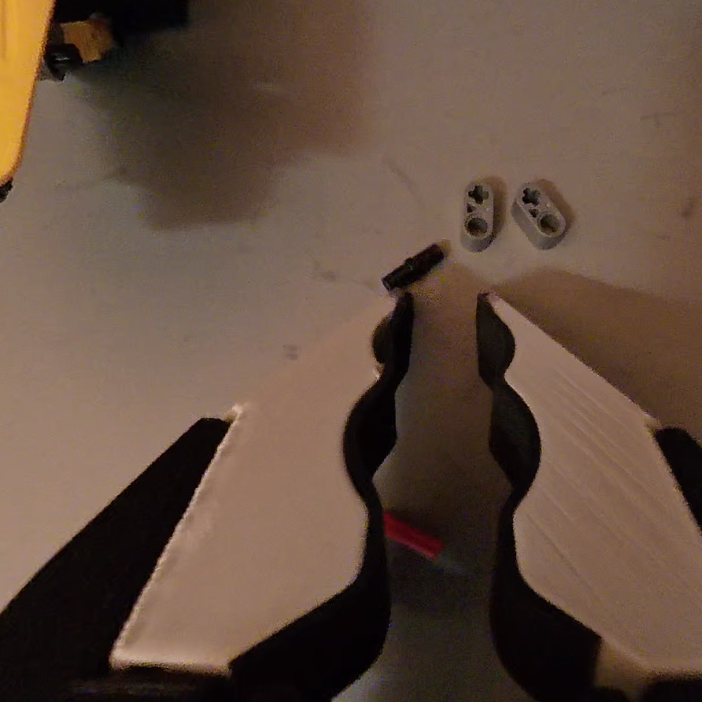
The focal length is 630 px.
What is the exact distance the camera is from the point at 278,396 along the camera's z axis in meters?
0.104

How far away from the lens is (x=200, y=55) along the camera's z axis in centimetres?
18.0

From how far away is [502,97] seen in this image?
0.168m

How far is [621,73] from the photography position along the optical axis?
6.53 inches

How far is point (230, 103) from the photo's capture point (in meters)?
0.176

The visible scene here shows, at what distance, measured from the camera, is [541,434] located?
90mm

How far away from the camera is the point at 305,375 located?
109 millimetres

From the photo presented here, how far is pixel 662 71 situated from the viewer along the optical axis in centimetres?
16.5

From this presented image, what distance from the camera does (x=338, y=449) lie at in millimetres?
91
